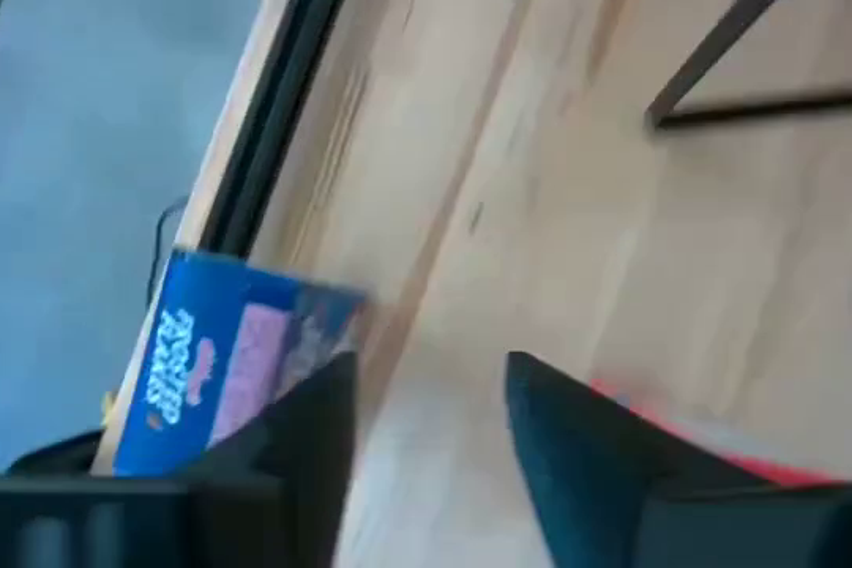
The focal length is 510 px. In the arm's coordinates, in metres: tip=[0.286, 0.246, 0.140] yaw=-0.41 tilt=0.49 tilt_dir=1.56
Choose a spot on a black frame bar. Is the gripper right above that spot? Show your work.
Black frame bar: at (671, 117)
Where the gripper would land: (474, 355)
Offset right in the picture ≈ 0.096 m
Offset up in the picture ≈ 0.114 m
Picture right, in the arm's axes = (cos(yaw), sin(yaw)) = (cos(-0.41), sin(-0.41)) = (0.917, -0.399)
Picture up, in the arm's axes = (-sin(yaw), cos(yaw)) = (0.399, 0.917)
Move = offset right * picture right + offset up * picture up = 0.096 * (0.917, -0.399) + 0.114 * (0.399, 0.917) = (0.134, 0.066) m
New position = tip + move = (0.286, 0.246) + (0.134, 0.066) = (0.420, 0.312) m
Length of the move = sqrt(0.134^2 + 0.066^2) = 0.149 m
Lined up (within 0.02 m)? 0.149 >= 0.02, so no
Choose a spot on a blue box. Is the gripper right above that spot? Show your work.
Blue box: at (251, 325)
Where the gripper would land: (474, 355)
Offset right in the picture ≈ -0.055 m
Offset up in the picture ≈ 0.012 m
Picture right, in the arm's axes = (cos(yaw), sin(yaw)) = (cos(-0.41), sin(-0.41)) = (0.917, -0.399)
Picture up, in the arm's axes = (-sin(yaw), cos(yaw)) = (0.399, 0.917)
Move = offset right * picture right + offset up * picture up = -0.055 * (0.917, -0.399) + 0.012 * (0.399, 0.917) = (-0.046, 0.033) m
New position = tip + move = (0.286, 0.246) + (-0.046, 0.033) = (0.240, 0.279) m
Length of the move = sqrt((-0.046)^2 + 0.033^2) = 0.057 m
Lined up (within 0.02 m)? 0.057 >= 0.02, so no
